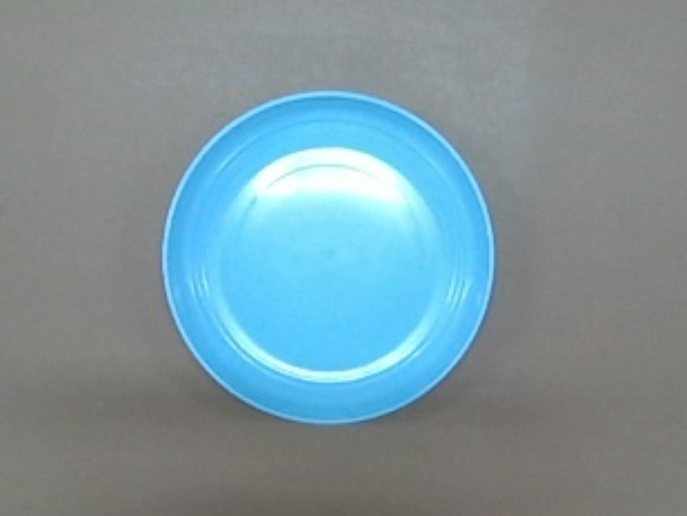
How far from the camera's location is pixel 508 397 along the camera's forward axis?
548 mm

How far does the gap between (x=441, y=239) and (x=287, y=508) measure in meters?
0.199

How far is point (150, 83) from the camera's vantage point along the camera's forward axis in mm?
534

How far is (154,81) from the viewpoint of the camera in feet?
1.752

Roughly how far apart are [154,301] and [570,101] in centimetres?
28.3

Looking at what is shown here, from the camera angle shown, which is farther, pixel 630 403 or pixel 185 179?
pixel 630 403

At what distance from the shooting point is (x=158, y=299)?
1.773 feet

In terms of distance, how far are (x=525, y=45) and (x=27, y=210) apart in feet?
1.046

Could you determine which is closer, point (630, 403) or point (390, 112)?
point (390, 112)

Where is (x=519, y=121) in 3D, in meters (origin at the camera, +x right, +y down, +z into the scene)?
(0.106, -0.081, 0.540)

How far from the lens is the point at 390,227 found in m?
0.535

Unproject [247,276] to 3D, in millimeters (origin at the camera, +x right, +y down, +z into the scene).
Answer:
(-59, 12, 533)

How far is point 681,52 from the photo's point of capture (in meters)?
0.541

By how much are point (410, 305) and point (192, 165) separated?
0.156 metres

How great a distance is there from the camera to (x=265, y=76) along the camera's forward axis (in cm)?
53.6

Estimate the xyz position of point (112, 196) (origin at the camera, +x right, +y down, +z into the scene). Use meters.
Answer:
(-0.142, -0.037, 0.537)

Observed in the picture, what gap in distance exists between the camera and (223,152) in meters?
0.523

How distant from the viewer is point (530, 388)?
0.549m

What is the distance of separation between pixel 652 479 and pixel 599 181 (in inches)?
7.72

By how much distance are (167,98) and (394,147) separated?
0.140m
